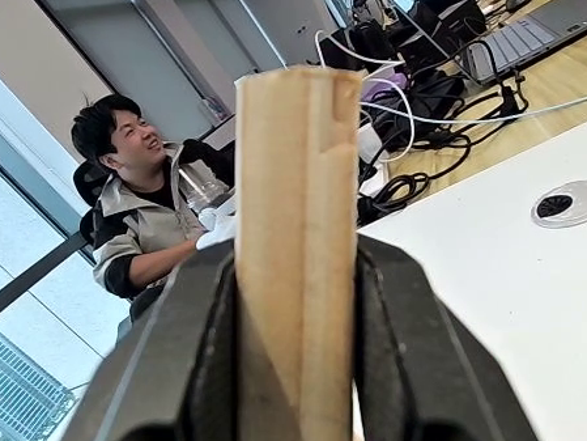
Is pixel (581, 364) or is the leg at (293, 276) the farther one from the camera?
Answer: Pixel (581, 364).
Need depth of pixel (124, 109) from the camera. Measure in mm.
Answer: About 1051 millimeters.
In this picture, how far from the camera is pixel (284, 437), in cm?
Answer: About 7.4 centimeters.
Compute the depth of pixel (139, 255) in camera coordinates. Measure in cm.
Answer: About 105.8 centimeters.
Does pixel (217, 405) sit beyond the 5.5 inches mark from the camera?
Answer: No.
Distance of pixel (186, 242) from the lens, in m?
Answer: About 1.146 meters.
